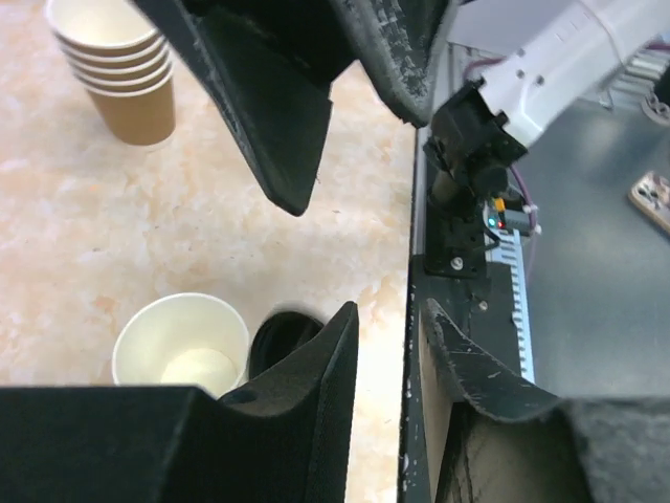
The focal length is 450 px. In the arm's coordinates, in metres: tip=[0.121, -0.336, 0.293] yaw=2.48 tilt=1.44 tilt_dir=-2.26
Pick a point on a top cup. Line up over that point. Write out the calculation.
Top cup: pixel (102, 26)
Spot straight below the gripper: (325, 450)
Error right in the picture ≈ -0.220 m
Error up in the picture ≈ 0.295 m
Picture right, in the arm's axes = (cos(yaw), sin(yaw)) = (cos(2.48), sin(2.48)) = (-0.789, 0.614)
Picture up, in the arm's axes = (-sin(yaw), cos(yaw)) = (-0.614, -0.789)
Move = error right · picture right + error up · picture up = -0.220 · (-0.789, 0.614) + 0.295 · (-0.614, -0.789) = (-0.008, -0.368) m
Goal = tip + move = (0.121, -0.336) + (-0.008, -0.368) = (0.113, -0.704) m
Distance to move = √((-0.008)² + (-0.368)²) = 0.368 m
Lined up before moving (within 0.02 m)? 0.368 ≥ 0.02, so no
